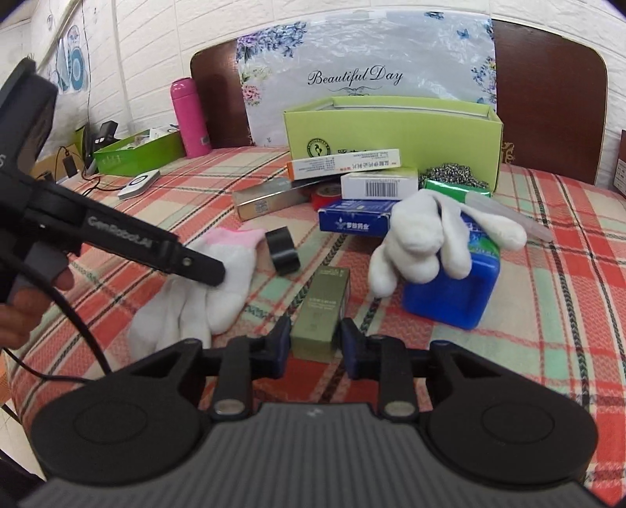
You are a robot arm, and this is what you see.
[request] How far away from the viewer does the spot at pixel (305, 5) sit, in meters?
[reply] The camera is 0.399m from the spot at pixel (305, 5).
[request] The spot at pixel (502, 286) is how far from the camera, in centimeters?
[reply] It's 18.8cm away.
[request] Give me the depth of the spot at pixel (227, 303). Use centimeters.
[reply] About 18.7cm from the camera.
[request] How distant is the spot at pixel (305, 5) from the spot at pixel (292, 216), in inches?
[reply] About 17.2in, straight-line.
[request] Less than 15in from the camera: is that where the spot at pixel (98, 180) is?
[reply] Nope.
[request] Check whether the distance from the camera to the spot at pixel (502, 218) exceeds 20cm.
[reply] Nope.
